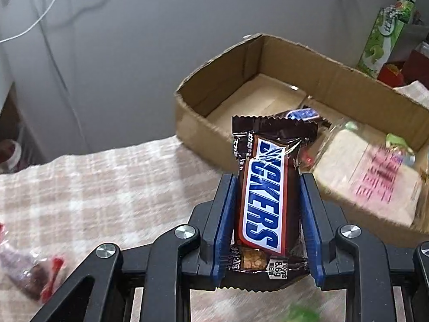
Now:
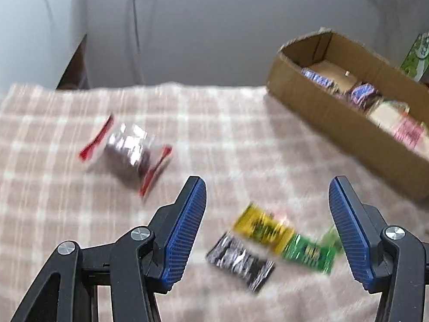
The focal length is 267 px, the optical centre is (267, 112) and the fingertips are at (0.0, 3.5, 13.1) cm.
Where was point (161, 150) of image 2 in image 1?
[51, 264]
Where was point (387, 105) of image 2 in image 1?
[348, 130]
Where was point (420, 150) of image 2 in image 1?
[398, 204]
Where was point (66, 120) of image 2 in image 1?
out of view
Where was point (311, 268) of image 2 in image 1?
out of view
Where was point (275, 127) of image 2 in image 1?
[191, 198]
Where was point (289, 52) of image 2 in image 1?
[197, 84]
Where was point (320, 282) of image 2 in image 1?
out of view
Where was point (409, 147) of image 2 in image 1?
[382, 206]
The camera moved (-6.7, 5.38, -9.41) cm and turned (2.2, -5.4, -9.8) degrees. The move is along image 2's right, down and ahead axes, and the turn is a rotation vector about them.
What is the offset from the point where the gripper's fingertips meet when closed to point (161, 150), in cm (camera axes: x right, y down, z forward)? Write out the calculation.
Match in image 1: (51, 264)
Lens distortion: too large to triangulate
Depth ≈ 22.3 cm
Right of the camera ≈ -9.5 cm
Down from the camera ≈ 3.4 cm
From the fingertips = (right, down, depth) - fingertips = (-9.5, 3.4, 22.3) - (0.0, 3.5, 13.1) = (-9.5, -0.1, 9.2) cm
Between the fingers? no
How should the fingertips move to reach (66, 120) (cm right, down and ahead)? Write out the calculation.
Match in image 1: out of view, so can't triangulate
Depth ≈ 23.1 cm
Right of the camera ≈ -22.0 cm
Down from the camera ≈ 0.8 cm
From the fingertips = (right, down, depth) - fingertips = (-22.0, 0.8, 23.1) - (0.0, 3.5, 13.1) = (-22.0, -2.7, 10.0) cm
Between the fingers? no
